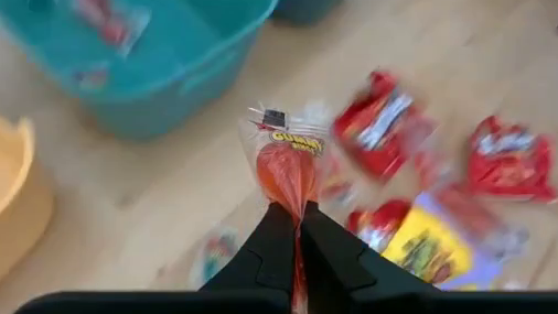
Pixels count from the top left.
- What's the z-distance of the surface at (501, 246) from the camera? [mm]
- It's 266 millimetres away.
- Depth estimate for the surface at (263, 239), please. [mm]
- I'd estimate 79 millimetres.
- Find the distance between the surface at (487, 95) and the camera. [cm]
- About 33.9 centimetres from the camera.
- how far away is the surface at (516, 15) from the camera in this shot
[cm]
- Roughly 39.8 centimetres from the viewpoint.
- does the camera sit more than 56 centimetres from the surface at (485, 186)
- no
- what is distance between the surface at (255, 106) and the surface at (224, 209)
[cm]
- Around 8.5 centimetres, point to point.
